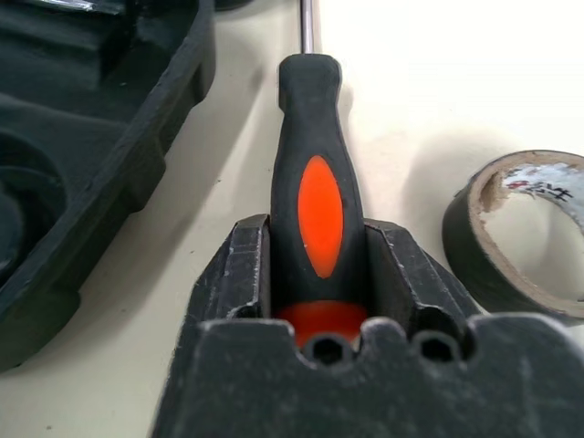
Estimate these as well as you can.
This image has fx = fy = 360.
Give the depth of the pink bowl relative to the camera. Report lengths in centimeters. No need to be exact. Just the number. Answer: not in view
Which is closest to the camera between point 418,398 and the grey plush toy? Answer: can't see any grey plush toy
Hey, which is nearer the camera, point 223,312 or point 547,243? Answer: point 223,312
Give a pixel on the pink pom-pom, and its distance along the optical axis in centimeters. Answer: not visible
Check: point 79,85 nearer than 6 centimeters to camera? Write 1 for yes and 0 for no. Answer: 0
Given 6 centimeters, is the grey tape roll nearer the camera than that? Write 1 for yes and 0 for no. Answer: 0
